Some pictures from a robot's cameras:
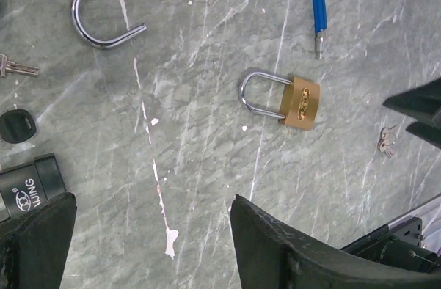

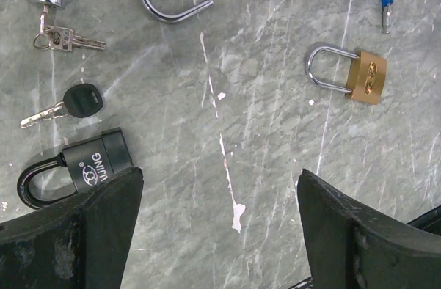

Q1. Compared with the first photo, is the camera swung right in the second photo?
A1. no

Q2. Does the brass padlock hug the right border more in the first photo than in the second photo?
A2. no

